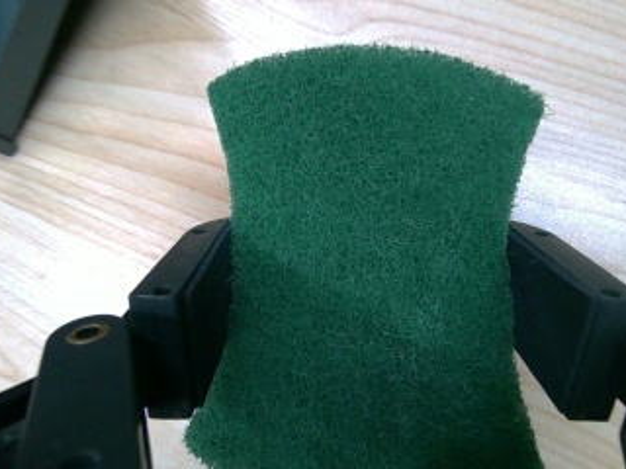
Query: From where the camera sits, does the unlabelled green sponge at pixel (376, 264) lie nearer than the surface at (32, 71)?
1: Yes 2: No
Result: 1
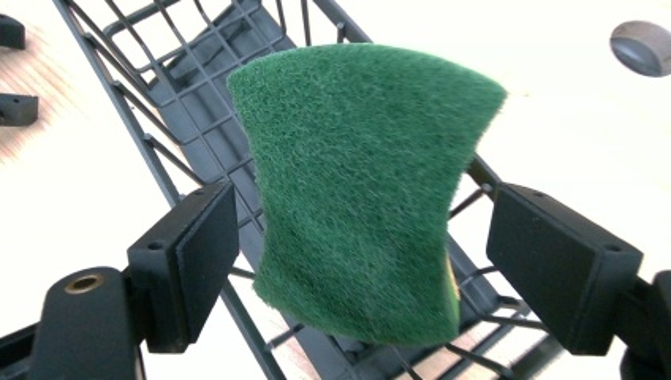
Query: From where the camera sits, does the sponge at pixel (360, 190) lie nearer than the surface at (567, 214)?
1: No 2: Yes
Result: 1
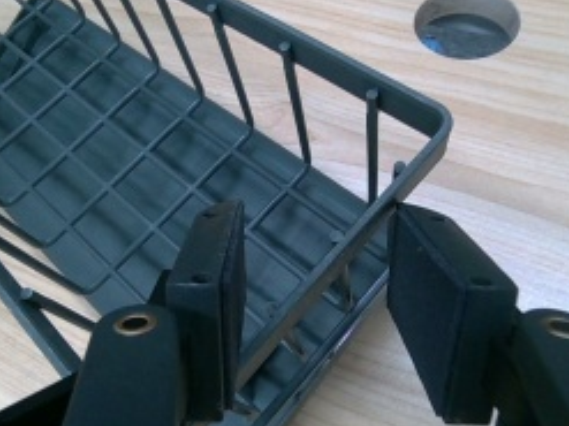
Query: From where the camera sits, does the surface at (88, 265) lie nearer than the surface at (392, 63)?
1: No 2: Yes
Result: 2
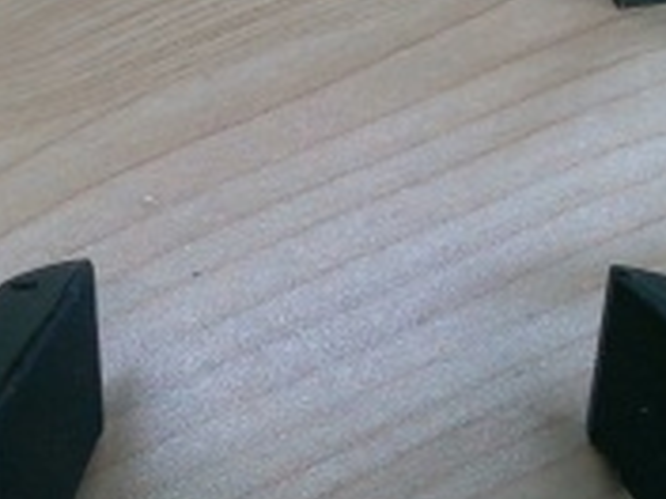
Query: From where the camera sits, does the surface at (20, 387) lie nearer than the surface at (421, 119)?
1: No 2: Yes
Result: 2
